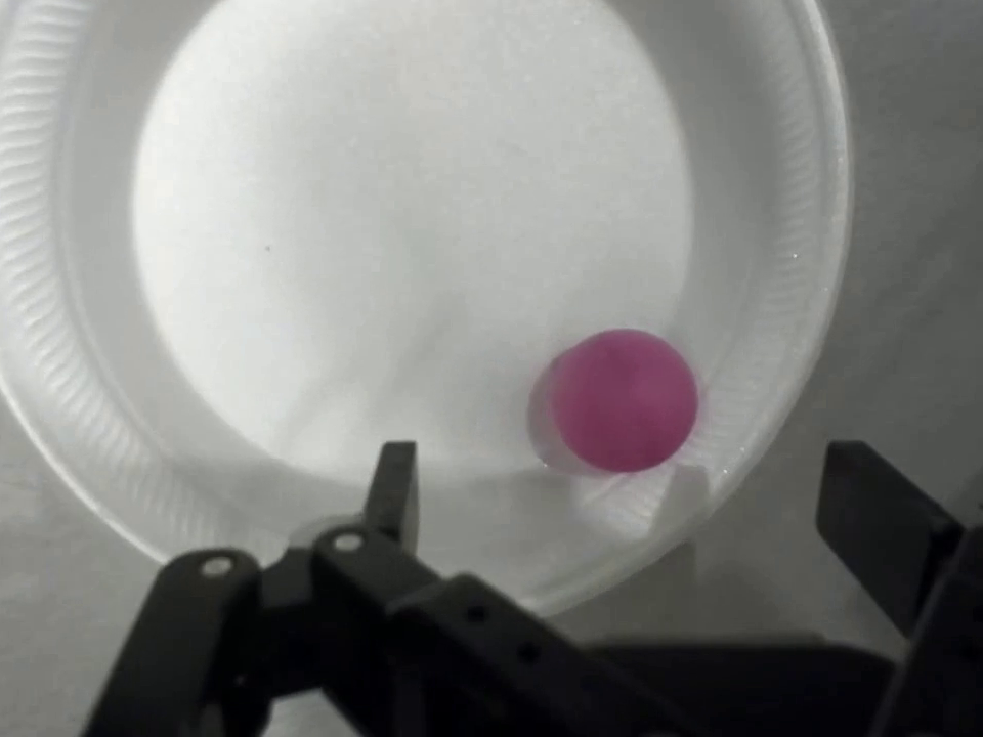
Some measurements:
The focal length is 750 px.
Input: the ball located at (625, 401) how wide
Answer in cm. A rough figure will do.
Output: roughly 4cm
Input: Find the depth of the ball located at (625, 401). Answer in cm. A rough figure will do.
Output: Maybe 21cm.
